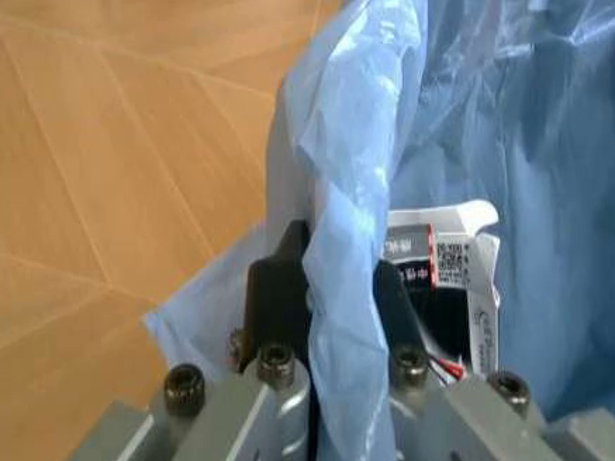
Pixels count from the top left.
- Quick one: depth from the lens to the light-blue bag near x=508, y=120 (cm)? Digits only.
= 17.7
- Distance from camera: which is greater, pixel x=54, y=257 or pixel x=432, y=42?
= pixel x=54, y=257
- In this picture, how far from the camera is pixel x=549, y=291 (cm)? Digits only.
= 20.2
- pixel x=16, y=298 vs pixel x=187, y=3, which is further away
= pixel x=187, y=3
